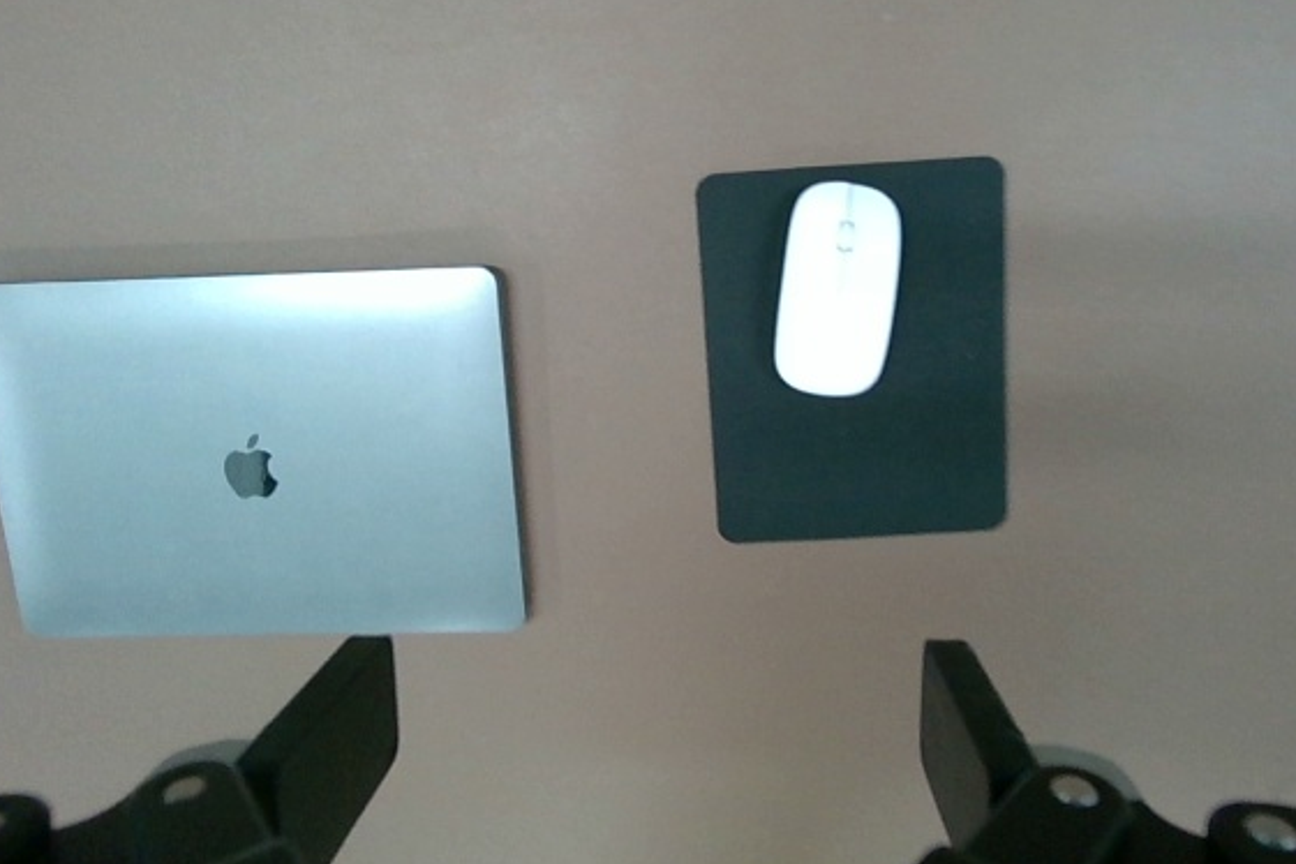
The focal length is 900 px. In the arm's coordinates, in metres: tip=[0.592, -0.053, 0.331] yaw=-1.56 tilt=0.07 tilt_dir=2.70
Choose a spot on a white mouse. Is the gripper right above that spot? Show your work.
White mouse: at (842, 255)
Where the gripper would land: (713, 370)
Offset right in the image ≈ 0.068 m
Offset up in the image ≈ 0.063 m
Image right, in the arm's axes = (cos(yaw), sin(yaw)) = (cos(-1.56), sin(-1.56)) = (0.011, -1.000)
Image up, in the arm's axes = (-sin(yaw), cos(yaw)) = (1.000, 0.011)
Move = offset right · image right + offset up · image up = 0.068 · (0.011, -1.000) + 0.063 · (1.000, 0.011) = (0.064, -0.067) m
Goal = tip + move = (0.592, -0.053) + (0.064, -0.067) = (0.656, -0.120) m
Distance to move = √(0.064² + (-0.067)²) = 0.093 m
Lined up (within 0.02 m)? 0.093 ≥ 0.02, so no
